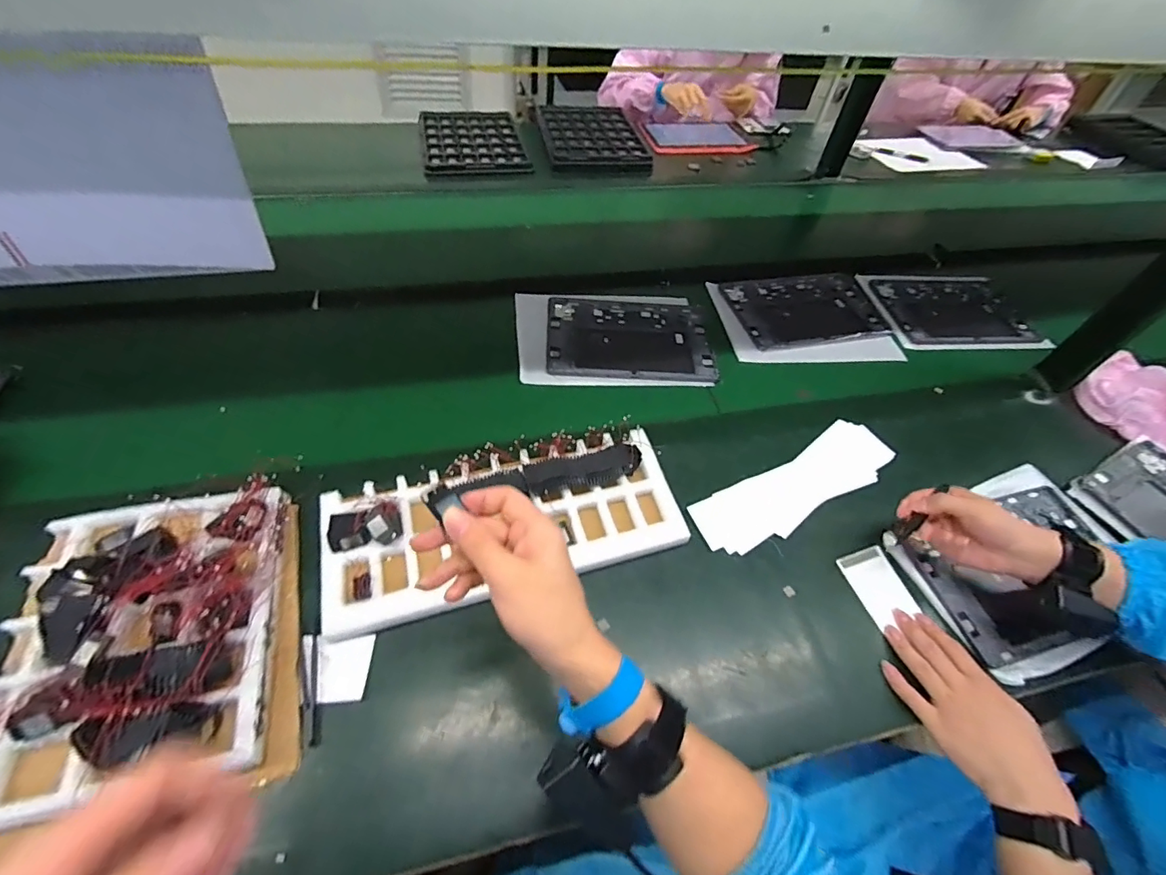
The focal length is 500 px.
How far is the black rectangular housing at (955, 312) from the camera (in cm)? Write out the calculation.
Endpoints: (861, 281), (1050, 344)
Physical size ≈ 35.3 cm
Size in pixels = √((1050 - 861)² + (344 - 281)²) = 199 px
Depth = focal length · physical size / size in pixels = 500 · 35.3 / 199 = 88.7 cm
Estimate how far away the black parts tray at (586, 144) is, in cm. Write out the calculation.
Endpoints: (542, 141), (646, 144)
Physical size ≈ 25.0 cm
Size in pixels = √((646 - 542)² + (144 - 141)²) = 104 px
Depth = focal length · physical size / size in pixels = 500 · 25.0 / 104 = 120.2 cm
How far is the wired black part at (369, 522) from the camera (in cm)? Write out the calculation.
Endpoints: (326, 534), (402, 523)
Physical size ≈ 7.8 cm
Size in pixels = √((402 - 326)² + (534 - 523)²) = 77 px
Depth = focal length · physical size / size in pixels = 500 · 7.8 / 77 = 50.6 cm
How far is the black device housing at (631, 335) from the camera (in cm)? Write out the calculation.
Endpoints: (546, 341), (712, 351)
Physical size ≈ 25.7 cm
Size in pixels = √((712 - 546)² + (351 - 341)²) = 166 px
Depth = focal length · physical size / size in pixels = 500 · 25.7 / 166 = 77.4 cm
